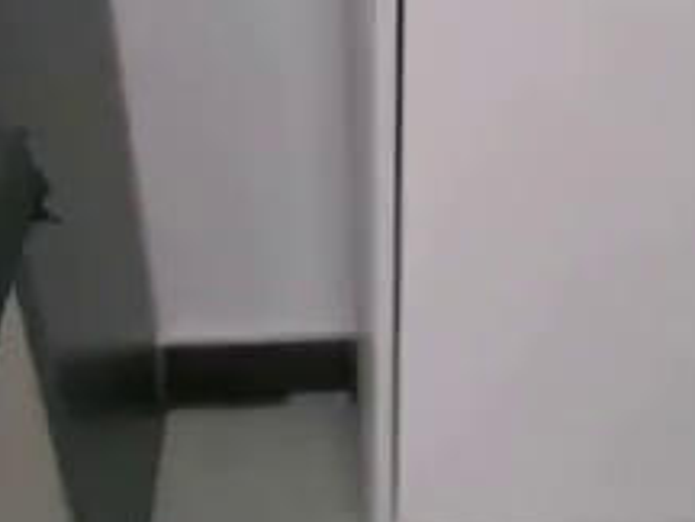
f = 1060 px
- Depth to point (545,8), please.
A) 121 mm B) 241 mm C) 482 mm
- C)
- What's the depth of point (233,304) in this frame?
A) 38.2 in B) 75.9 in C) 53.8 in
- A)
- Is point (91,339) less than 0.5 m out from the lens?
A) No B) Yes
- A)
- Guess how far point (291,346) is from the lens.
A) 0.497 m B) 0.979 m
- B)
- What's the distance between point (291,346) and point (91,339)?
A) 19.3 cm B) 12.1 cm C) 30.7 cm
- C)
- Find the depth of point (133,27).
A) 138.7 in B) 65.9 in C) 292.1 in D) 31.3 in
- D)
